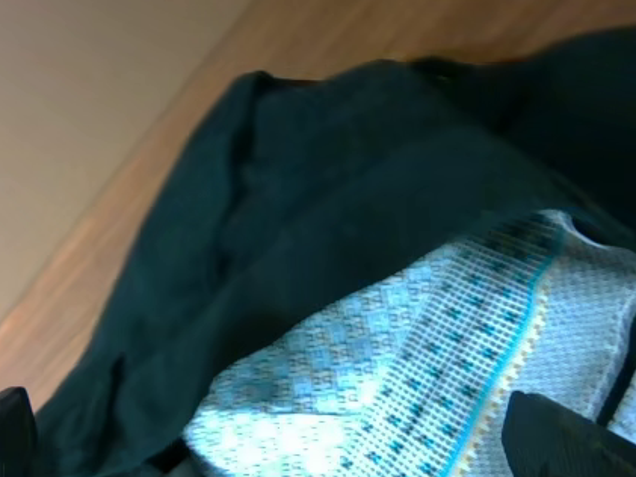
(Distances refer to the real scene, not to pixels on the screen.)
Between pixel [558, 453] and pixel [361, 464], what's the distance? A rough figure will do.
2 inches.
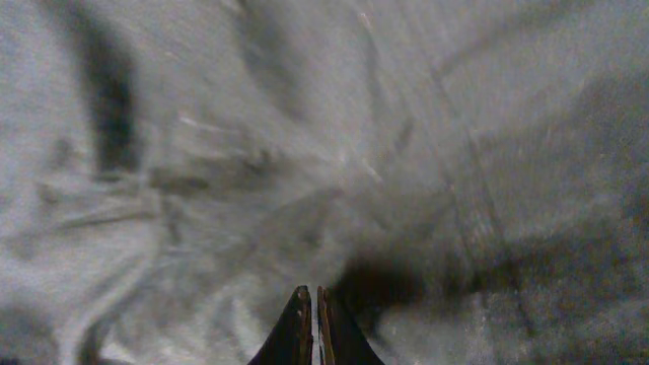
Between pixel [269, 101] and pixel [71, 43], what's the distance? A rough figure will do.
4 inches.
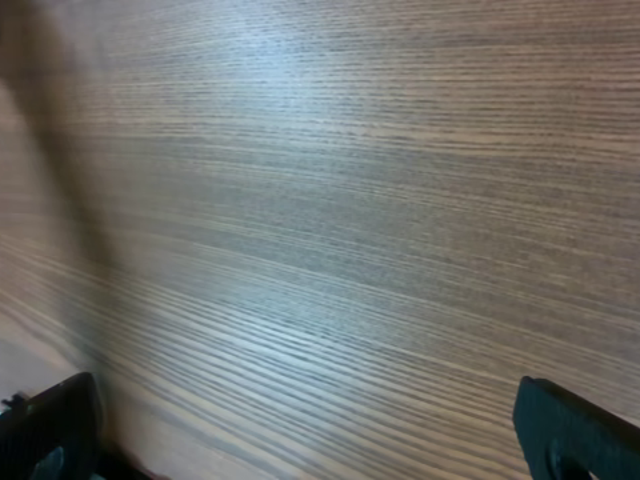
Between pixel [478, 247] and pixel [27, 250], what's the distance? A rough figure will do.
19 inches.
